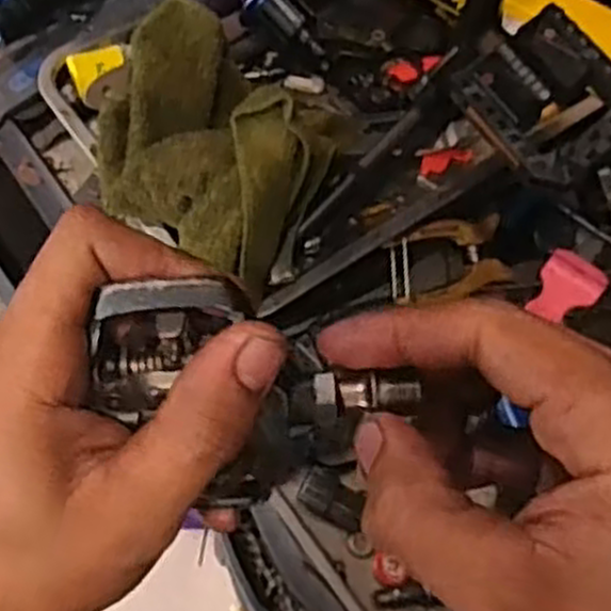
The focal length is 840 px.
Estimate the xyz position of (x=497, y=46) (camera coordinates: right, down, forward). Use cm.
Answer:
(10.4, -14.3, 47.4)

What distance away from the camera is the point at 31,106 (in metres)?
0.702

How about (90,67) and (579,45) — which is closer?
(579,45)

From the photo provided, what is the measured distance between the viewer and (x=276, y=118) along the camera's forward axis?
0.546m

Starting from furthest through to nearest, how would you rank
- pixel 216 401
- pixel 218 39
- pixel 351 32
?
pixel 351 32, pixel 218 39, pixel 216 401

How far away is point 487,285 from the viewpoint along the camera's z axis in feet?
2.231

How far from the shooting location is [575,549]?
202 mm

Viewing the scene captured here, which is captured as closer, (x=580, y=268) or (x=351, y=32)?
(x=580, y=268)

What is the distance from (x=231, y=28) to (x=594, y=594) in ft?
1.957

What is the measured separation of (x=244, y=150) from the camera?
1.748 feet

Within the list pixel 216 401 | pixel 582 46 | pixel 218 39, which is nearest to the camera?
pixel 216 401

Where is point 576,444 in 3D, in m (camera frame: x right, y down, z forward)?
(0.062, 0.032, 0.206)

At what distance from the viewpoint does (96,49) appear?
0.660m

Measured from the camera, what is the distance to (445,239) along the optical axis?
673mm

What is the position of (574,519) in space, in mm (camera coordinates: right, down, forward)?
(60, 48, 203)

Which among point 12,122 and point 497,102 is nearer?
point 497,102

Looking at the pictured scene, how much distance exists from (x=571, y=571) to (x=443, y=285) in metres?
0.480

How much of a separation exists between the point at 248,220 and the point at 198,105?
6.43 inches

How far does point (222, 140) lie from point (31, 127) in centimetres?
24.9

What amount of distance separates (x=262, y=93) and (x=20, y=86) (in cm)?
26.6

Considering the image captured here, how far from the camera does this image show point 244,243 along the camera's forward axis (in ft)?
1.727

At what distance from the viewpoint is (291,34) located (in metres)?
0.683

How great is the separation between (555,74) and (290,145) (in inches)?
6.43
